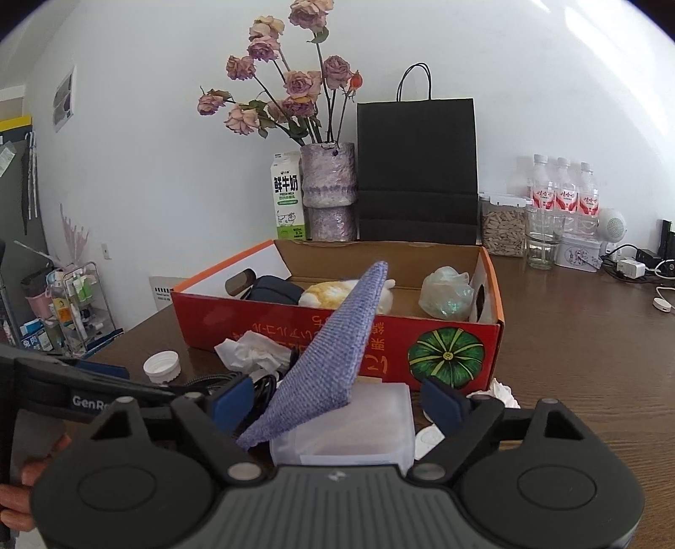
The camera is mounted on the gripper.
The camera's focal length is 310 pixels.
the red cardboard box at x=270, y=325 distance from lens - 0.272 metres
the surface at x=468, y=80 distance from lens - 0.539 metres
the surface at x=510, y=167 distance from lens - 0.595 metres
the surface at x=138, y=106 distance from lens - 0.866 metres
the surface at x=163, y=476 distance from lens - 0.048 metres
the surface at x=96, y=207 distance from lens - 1.184 metres
